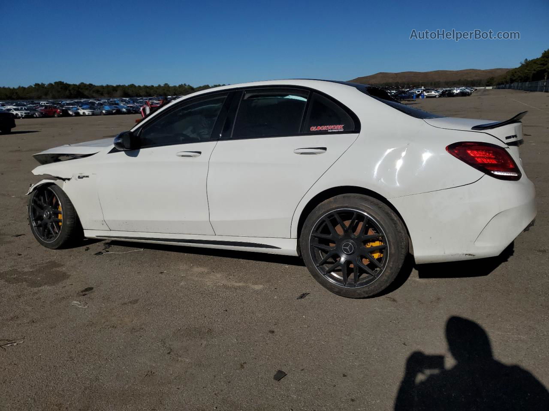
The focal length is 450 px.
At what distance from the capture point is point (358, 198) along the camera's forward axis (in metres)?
3.33

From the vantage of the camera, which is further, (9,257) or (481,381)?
(9,257)

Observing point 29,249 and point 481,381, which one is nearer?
point 481,381

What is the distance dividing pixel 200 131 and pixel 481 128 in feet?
7.61

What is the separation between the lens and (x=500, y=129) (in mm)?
3195

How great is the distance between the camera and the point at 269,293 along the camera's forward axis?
3633 millimetres

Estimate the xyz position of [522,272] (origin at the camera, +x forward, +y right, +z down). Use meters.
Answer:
(3.77, 2.09, 0.57)

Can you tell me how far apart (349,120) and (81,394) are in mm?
2565

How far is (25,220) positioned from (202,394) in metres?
4.85

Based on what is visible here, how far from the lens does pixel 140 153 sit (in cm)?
418

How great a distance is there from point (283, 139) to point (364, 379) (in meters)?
1.91

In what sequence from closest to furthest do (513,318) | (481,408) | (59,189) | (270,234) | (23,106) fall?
(481,408) → (513,318) → (270,234) → (59,189) → (23,106)

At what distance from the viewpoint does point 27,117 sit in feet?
166

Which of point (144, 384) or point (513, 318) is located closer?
point (144, 384)

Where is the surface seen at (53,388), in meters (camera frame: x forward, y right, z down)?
(2.55, -1.26, 1.05)

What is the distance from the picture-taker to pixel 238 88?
3.98 m

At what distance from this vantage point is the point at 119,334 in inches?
122

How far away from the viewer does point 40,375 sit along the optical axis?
2672 millimetres

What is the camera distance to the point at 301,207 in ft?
11.5

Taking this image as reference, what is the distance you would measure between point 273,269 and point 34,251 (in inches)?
107

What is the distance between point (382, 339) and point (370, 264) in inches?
31.1

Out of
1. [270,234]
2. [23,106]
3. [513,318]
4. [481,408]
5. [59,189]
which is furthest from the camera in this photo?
[23,106]

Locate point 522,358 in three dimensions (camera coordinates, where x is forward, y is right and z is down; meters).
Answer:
(2.59, 1.43, 0.88)
